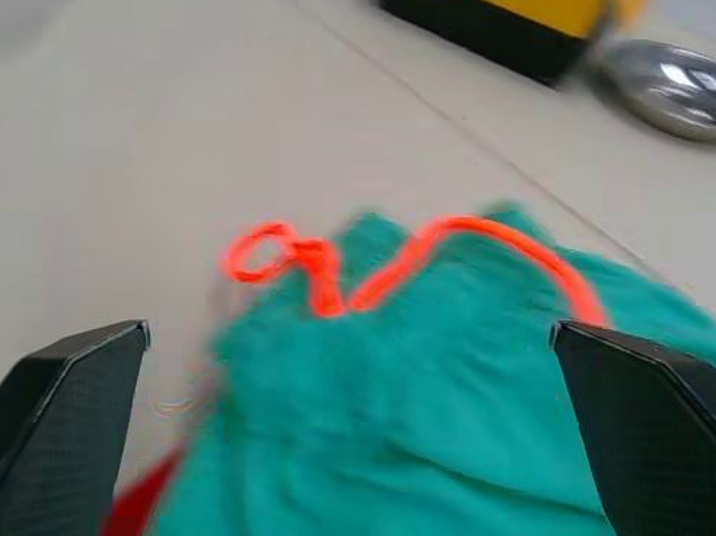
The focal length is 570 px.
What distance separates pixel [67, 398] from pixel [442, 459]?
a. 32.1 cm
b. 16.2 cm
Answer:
b.
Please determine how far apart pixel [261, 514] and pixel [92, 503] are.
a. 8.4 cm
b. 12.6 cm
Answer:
b.
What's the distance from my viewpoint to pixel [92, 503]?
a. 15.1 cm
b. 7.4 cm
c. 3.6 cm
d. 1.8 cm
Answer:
b.
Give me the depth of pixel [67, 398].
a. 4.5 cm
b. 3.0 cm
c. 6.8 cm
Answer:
c.
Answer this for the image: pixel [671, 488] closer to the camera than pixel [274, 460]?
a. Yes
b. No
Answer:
a.
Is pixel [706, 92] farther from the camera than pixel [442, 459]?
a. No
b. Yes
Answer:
b.
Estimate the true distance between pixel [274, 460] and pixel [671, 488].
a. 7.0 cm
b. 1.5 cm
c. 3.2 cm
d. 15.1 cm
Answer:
d.
